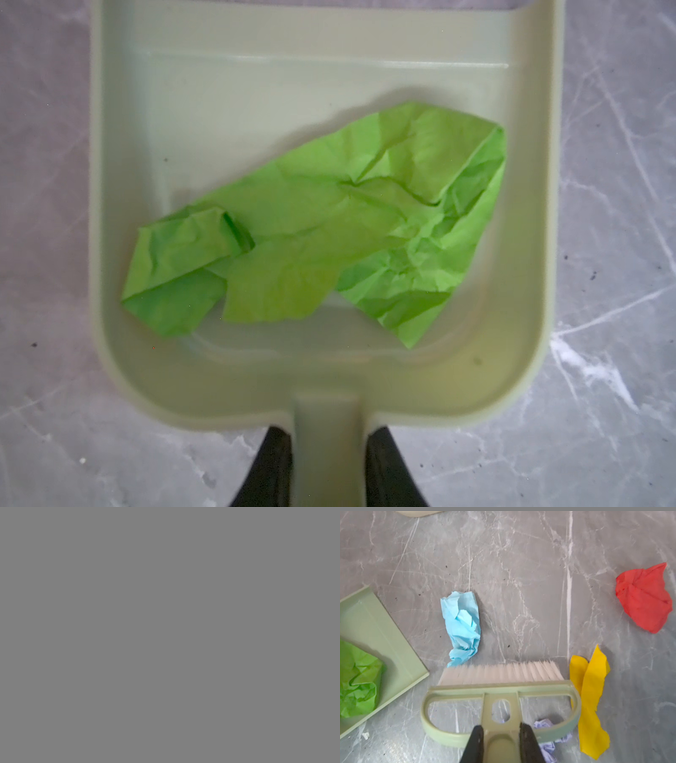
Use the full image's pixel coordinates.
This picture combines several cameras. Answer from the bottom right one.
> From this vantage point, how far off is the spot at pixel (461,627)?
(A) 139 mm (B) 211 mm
(B)
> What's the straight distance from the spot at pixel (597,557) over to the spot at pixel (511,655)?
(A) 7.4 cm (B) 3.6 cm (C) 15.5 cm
(C)
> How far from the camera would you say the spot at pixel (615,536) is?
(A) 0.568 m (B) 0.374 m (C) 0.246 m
(C)
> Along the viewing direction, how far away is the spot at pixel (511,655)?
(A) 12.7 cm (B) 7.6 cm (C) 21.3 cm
(C)
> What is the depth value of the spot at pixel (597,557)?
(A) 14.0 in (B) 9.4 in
(B)
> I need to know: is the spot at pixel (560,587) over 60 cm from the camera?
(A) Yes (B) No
(B)
